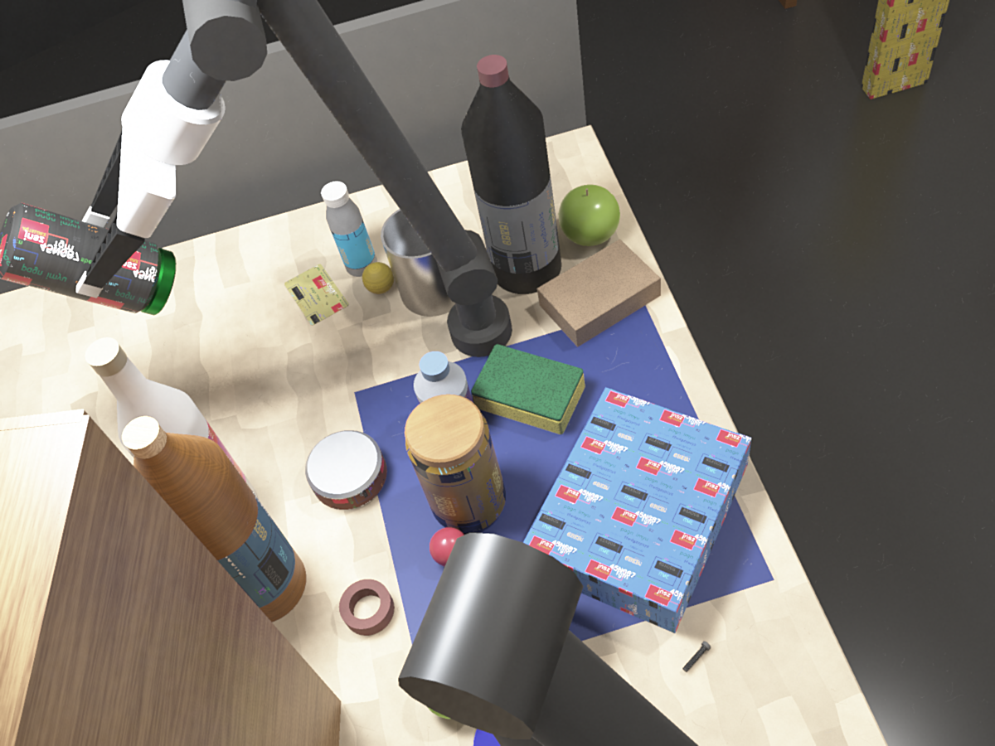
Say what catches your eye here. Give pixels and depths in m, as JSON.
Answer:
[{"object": "box", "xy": [599, 292], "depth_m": 1.178}]

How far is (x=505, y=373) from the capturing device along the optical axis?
3.708 ft

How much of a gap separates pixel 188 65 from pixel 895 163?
203.0 centimetres

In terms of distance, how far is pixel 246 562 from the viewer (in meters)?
0.936

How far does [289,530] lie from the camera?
1094 mm

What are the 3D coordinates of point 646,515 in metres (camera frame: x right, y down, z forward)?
(0.145, 0.139, 0.984)

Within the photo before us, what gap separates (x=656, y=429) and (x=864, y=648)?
983 mm

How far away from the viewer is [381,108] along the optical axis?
0.901 metres

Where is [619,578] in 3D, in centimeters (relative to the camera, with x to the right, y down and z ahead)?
(11.5, 19.3, 95.2)

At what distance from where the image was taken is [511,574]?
43.5cm

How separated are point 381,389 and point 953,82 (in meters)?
2.000

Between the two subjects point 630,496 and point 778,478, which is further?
point 778,478

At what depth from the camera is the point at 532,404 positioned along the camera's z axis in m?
1.102

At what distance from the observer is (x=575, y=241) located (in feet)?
4.074

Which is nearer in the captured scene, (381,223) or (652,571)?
(652,571)

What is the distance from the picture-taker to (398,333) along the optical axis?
1227 millimetres

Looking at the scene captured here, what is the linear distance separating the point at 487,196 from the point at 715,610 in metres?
0.495

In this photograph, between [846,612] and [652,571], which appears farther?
[846,612]
